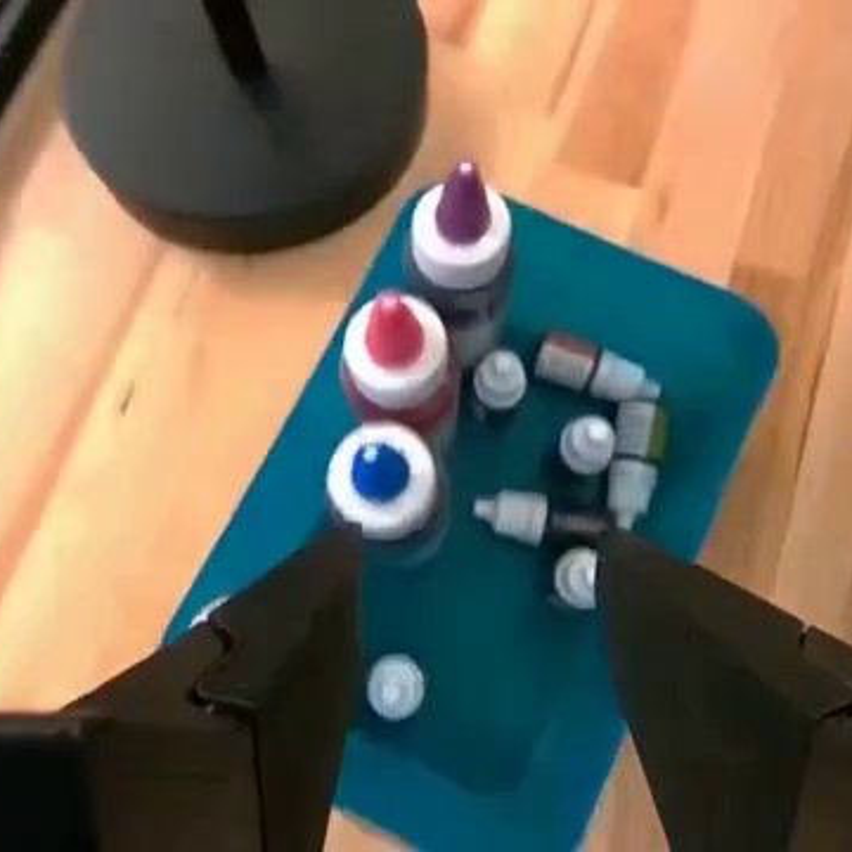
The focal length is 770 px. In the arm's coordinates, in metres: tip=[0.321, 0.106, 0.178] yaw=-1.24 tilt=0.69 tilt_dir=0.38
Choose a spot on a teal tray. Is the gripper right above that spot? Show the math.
Teal tray: at (479, 777)
Going straight down, the gripper lands at: (474, 649)
Error right in the image ≈ 0.000 m
Error up in the image ≈ -0.042 m
Image right, in the arm's axes = (cos(yaw), sin(yaw)) = (cos(-1.24), sin(-1.24)) = (0.325, -0.946)
Image up, in the arm's axes = (-sin(yaw), cos(yaw)) = (0.946, 0.325)
Move = error right * image right + error up * image up = 0.000 * (0.325, -0.946) + (-0.042) * (0.946, 0.325) = (-0.040, -0.014) m
Target = tip + move = (0.321, 0.106) + (-0.040, -0.014) = (0.281, 0.092) m
Distance to move = sqrt((-0.040)^2 + (-0.014)^2) = 0.042 m
Lined up (within 0.02 m)? 0.042 >= 0.02, so no
